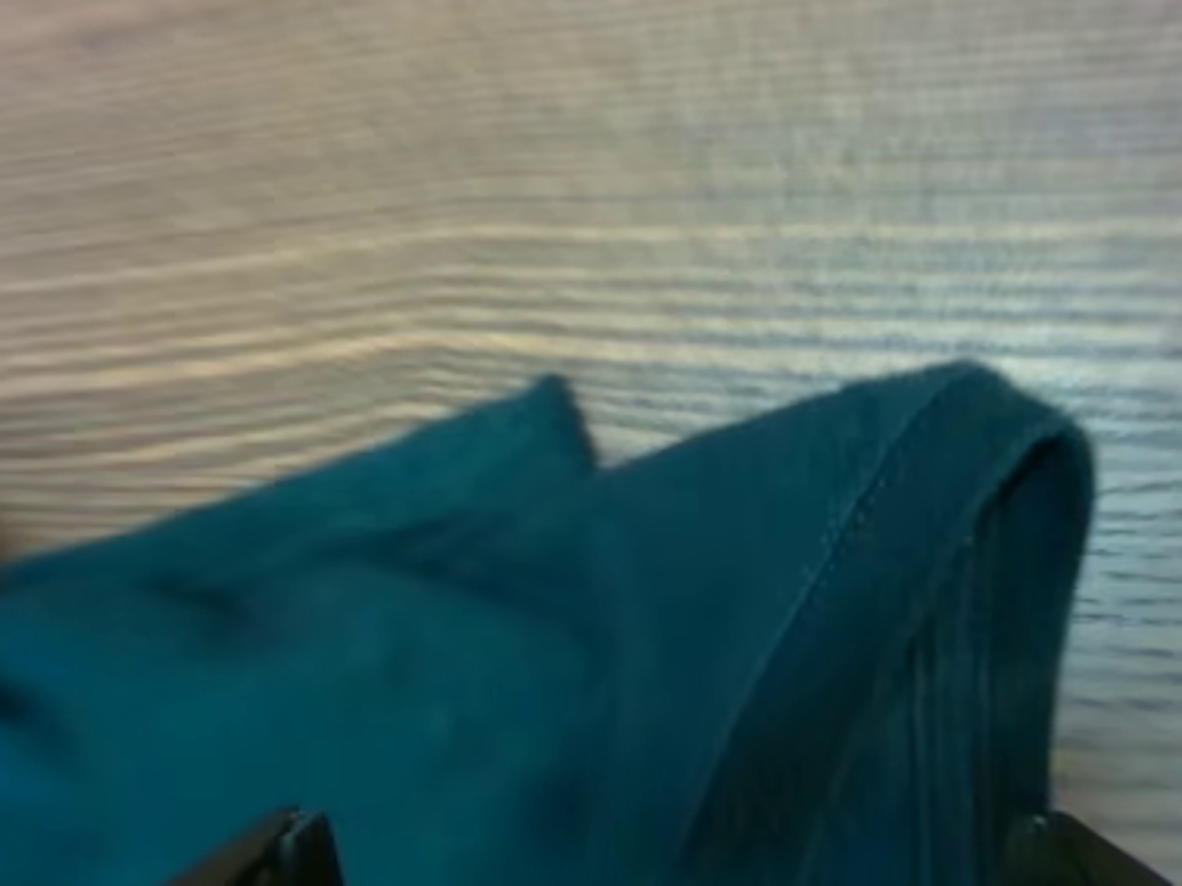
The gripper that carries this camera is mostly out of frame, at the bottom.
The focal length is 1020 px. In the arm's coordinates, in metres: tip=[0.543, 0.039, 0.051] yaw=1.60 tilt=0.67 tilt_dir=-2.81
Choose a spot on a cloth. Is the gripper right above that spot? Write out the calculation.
Cloth: pixel (644, 691)
Going straight down, the gripper lands at: (747, 812)
Gap right in the picture ≈ -0.016 m
Gap up in the picture ≈ 0.017 m
Picture right, in the arm's axes = (cos(yaw), sin(yaw)) = (cos(1.60), sin(1.60)) = (-0.029, 1.000)
Picture up, in the arm's axes = (-sin(yaw), cos(yaw)) = (-1.000, -0.029)
Move = gap right × picture right + gap up × picture up = -0.016 × (-0.029, 1.000) + 0.017 × (-1.000, -0.029) = (-0.017, -0.016) m
Target = tip + move = (0.543, 0.039) + (-0.017, -0.016) = (0.526, 0.023) m
Distance to move = √((-0.017)² + (-0.016)²) = 0.023 m
Lined up (within 0.02 m)? 0.023 ≥ 0.02, so no
